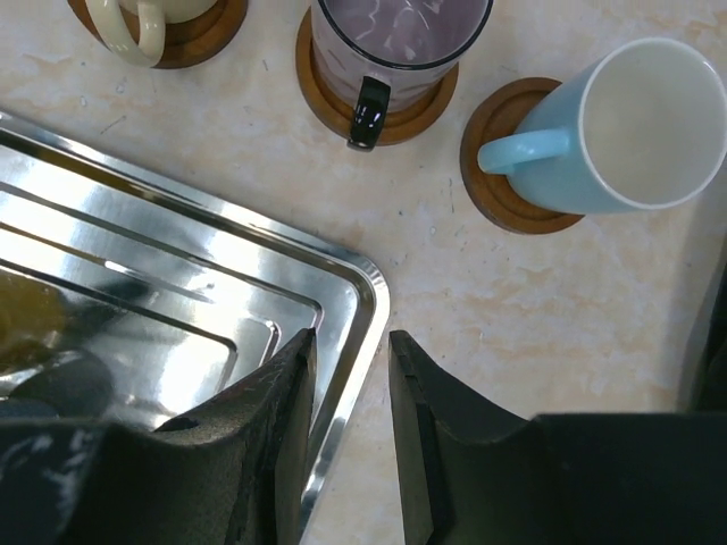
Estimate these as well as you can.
Query: Fingertips to the light blue cup @ (619, 136): how far?
Result: About 9.2in.
Query: Could you estimate how far the purplish-grey cup @ (392, 33) is from the fingertips of the gripper?
Result: About 9.0in.
